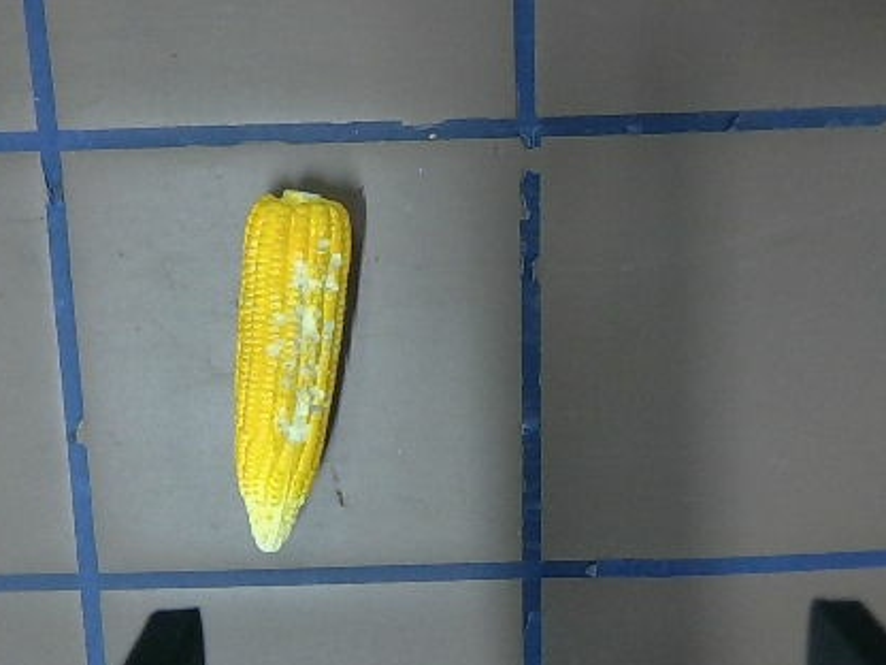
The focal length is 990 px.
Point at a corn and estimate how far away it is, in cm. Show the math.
Location: (294, 271)
Edges: (273, 551), (301, 192)
Size in pixels = √((301 − 273)² + (551 − 192)²) = 360 px
Actual size ≈ 18.5 cm
Distance = focal length × actual size ÷ size in pixels = 990 × 18.5 ÷ 360 = 50.9 cm
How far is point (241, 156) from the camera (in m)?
0.50
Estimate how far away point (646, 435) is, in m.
0.53
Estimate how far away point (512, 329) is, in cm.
51.4
